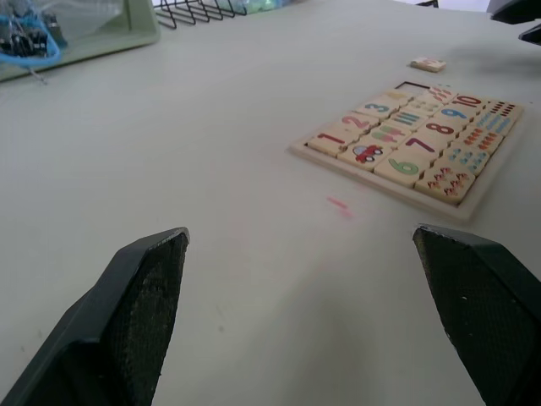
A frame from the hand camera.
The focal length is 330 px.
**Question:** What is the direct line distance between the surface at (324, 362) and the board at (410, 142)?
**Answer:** 7.3 in.

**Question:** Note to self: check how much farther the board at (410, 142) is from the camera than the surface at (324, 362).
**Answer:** 4.9 in.

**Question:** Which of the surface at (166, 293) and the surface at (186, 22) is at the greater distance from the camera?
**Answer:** The surface at (186, 22).

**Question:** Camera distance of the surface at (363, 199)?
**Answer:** 8.1 in.

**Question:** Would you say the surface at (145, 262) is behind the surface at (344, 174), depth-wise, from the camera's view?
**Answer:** No.

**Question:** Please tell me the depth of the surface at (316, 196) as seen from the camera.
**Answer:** 8.2 in.

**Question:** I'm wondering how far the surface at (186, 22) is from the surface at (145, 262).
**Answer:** 24.4 in.

